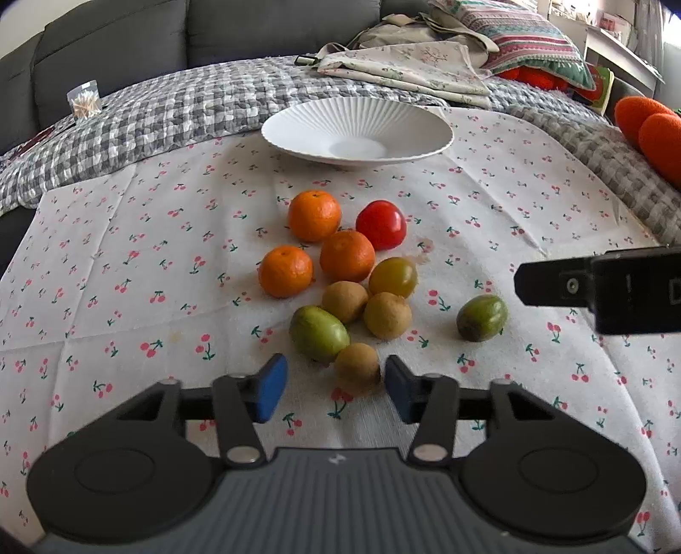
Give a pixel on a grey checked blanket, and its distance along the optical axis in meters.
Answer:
(170, 111), 0.374 meters

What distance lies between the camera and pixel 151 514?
0.124 feet

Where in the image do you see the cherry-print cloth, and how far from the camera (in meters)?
(128, 264), 0.239 meters

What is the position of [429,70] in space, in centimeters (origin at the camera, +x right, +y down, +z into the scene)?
(18.5, -42.6, 50.2)

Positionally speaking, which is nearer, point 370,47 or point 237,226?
point 237,226

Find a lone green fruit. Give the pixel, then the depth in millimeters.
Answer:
(482, 318), 171 millimeters

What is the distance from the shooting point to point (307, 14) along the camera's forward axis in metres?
0.644

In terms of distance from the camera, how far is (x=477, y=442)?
0.467 ft

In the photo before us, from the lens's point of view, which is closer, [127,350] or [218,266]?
[127,350]

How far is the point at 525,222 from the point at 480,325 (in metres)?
0.161

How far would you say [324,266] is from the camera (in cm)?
21.1

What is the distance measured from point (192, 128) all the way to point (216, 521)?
18.32 inches

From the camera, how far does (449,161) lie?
0.342 meters

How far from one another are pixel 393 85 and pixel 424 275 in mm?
386

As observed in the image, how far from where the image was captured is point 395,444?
145 millimetres

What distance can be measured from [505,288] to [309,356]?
14.9cm

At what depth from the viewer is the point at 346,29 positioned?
0.684 meters

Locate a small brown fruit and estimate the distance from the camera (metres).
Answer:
(356, 369), 0.156 metres

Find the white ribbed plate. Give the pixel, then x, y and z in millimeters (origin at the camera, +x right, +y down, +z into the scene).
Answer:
(358,128), at (29, -207, 379)

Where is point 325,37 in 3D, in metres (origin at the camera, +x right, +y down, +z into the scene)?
(-0.030, -0.700, 0.690)

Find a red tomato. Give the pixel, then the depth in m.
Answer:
[380, 225], 0.229 m

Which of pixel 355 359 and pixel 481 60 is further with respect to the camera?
pixel 481 60

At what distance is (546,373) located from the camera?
0.164 meters
